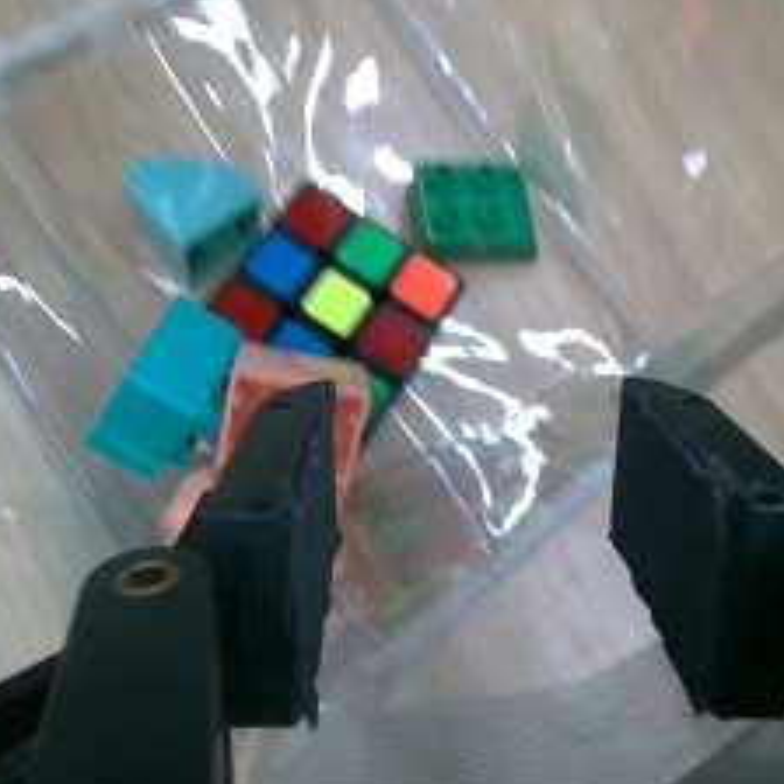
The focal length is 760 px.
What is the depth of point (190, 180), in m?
0.234
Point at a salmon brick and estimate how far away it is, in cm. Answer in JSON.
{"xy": [267, 365], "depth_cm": 18.3}
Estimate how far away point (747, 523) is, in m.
0.069
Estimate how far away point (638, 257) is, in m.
0.305
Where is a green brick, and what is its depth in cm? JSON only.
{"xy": [474, 208], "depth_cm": 27.1}
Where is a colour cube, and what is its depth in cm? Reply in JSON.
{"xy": [341, 292], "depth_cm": 20.8}
